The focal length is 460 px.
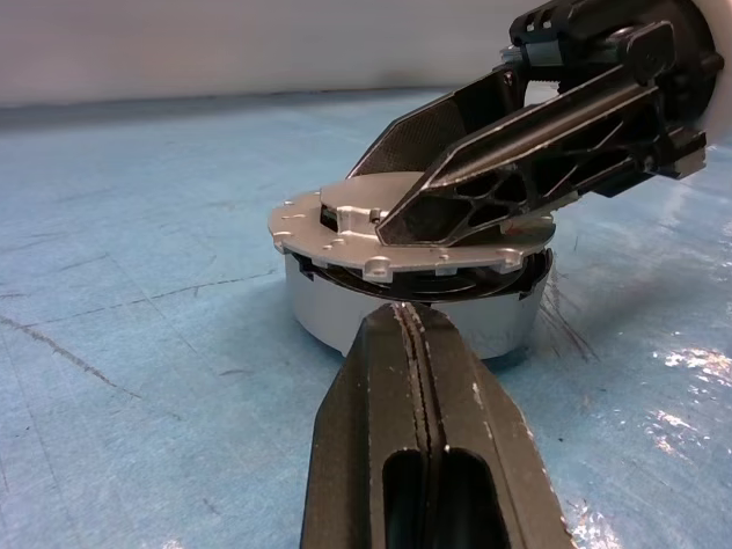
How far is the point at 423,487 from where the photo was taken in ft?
0.20

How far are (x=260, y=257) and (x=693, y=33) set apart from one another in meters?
0.18

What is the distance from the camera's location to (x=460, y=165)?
11.6 centimetres

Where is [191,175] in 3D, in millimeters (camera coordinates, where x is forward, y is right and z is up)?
(313, -120, 68)

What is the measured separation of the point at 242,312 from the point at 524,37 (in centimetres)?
14.4

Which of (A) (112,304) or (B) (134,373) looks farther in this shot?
(A) (112,304)

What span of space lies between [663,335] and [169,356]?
0.624 ft

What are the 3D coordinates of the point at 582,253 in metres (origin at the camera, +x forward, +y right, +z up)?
(0.245, 0.116, 0.012)

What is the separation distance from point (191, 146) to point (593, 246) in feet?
1.00

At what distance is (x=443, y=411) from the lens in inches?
2.59

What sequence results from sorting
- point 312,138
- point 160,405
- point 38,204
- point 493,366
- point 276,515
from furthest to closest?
point 312,138
point 38,204
point 493,366
point 160,405
point 276,515

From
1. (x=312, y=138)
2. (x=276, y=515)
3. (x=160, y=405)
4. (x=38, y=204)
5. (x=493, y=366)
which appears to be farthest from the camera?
(x=312, y=138)

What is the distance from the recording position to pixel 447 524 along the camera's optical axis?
63 mm

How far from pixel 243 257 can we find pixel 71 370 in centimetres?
8.9

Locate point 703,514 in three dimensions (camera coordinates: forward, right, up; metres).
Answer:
(0.118, 0.088, -0.063)

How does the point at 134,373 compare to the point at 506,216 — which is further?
the point at 134,373

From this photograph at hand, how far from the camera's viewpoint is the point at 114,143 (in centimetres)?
36.4

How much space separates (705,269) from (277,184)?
25.4 cm

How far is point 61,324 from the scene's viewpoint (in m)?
0.17

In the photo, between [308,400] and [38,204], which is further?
[38,204]

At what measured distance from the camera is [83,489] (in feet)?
0.37

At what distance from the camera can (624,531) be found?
0.369ft

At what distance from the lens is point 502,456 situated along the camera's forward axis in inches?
2.37
